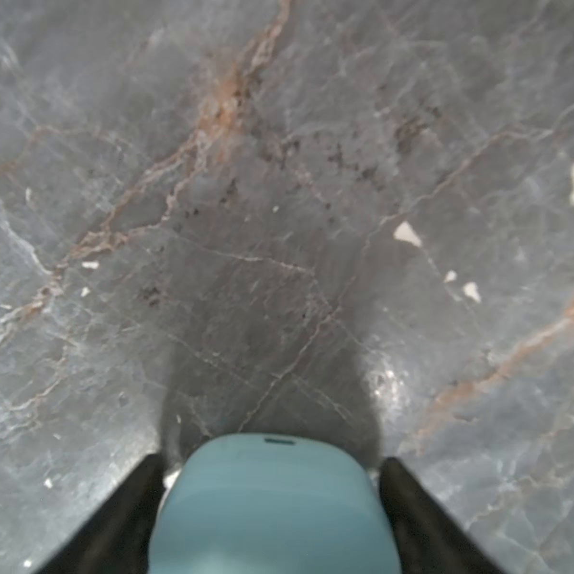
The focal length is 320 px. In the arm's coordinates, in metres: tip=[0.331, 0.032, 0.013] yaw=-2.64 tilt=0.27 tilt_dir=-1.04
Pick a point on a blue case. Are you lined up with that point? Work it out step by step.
Blue case: at (269, 513)
Where the gripper would land: (269, 472)
Error right in the picture ≈ 0.001 m
Error up in the picture ≈ 0.008 m (as if seen from straight overhead; perspective puts the point's pixel below the landing spot)
Picture right, in the arm's axes = (cos(yaw), sin(yaw)) = (cos(-2.64), sin(-2.64)) = (-0.877, -0.481)
Picture up, in the arm's axes = (-sin(yaw), cos(yaw)) = (0.481, -0.877)
Move = error right * picture right + error up * picture up = 0.001 * (-0.877, -0.481) + 0.008 * (0.481, -0.877) = (0.003, -0.007) m
Goal = tip + move = (0.331, 0.032) + (0.003, -0.007) = (0.334, 0.025) m
Length of the move = sqrt(0.003^2 + (-0.007)^2) = 0.008 m
Lined up (within 0.02 m)? 0.008 < 0.02, so yes
